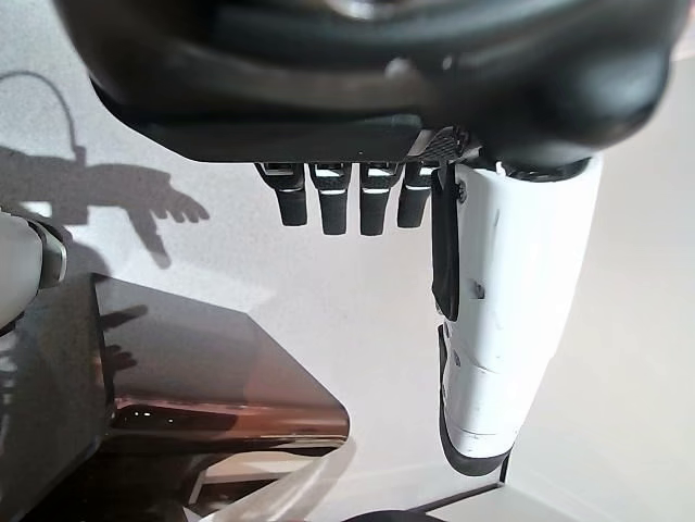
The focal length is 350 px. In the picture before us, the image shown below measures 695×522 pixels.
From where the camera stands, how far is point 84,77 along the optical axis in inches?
20.69

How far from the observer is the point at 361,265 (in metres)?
0.96

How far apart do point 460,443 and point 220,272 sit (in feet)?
2.15

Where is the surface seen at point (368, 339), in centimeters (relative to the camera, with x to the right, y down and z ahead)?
(3.2, 24.2, 100.8)

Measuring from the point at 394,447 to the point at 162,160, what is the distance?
1047mm

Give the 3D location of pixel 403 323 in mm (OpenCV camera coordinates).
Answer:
(145, 215, 1112)

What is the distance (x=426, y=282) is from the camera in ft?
3.86

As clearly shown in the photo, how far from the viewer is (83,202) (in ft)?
1.76

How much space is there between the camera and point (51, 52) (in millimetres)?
495

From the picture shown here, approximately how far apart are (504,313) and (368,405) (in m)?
1.04

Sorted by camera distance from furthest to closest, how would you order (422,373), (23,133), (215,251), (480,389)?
(422,373) → (215,251) → (23,133) → (480,389)

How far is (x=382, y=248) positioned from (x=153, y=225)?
589 mm

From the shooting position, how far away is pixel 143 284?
60.5 centimetres

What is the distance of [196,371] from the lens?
36.4 cm

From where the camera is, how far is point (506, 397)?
0.10 m

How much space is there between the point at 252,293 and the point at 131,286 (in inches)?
8.96

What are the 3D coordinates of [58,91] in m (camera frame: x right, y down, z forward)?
(-0.432, -0.236, 0.505)

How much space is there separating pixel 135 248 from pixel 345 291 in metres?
0.49

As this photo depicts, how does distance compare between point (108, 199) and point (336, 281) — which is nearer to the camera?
point (108, 199)

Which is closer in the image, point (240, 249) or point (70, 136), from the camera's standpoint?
point (70, 136)

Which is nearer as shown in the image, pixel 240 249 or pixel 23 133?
pixel 23 133

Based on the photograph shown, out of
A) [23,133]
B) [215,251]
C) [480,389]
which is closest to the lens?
[480,389]

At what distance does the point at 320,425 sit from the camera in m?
0.40
